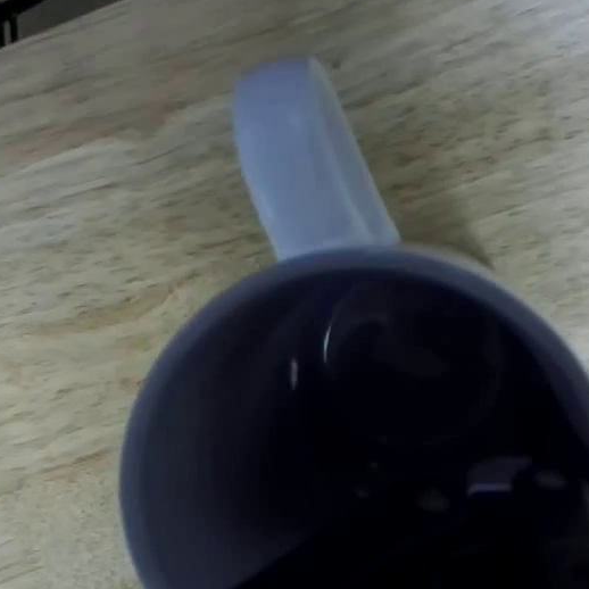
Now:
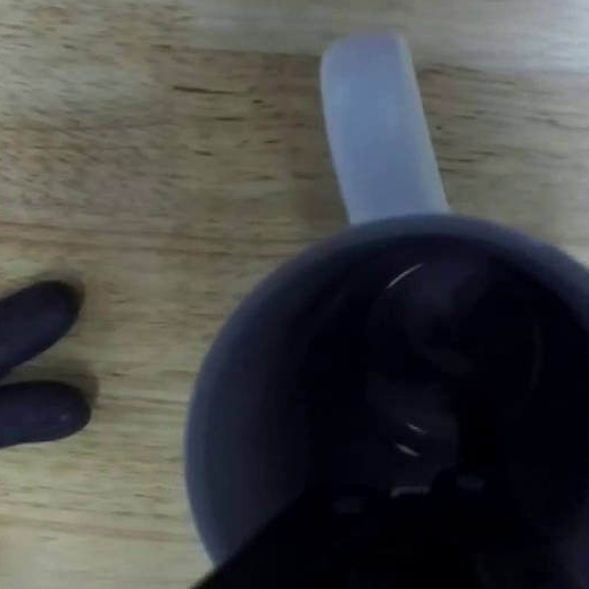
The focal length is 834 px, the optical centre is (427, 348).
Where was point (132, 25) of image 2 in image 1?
[578, 296]
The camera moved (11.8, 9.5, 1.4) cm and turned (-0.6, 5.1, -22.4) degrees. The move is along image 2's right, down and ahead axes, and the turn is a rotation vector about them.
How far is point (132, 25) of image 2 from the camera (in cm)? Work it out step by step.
Same point in image 1: (578, 296)
Lens distortion: small
Corrected for the turn = (578, 296) rotated by (0.6, -5.1, 22.4) degrees = (514, 335)
Disparity in x = 514 - 132 = 382 px
Pixels from centre = 514 - 427 = 87 px
Depth = (focal length · move right - pixels from centre · move ahead) / disparity = (834 · 11.8 - 87 · 1.4) / 382 = (9841.2 - 121.8) / 382 = 9719.4 / 382 = 25.4 cm
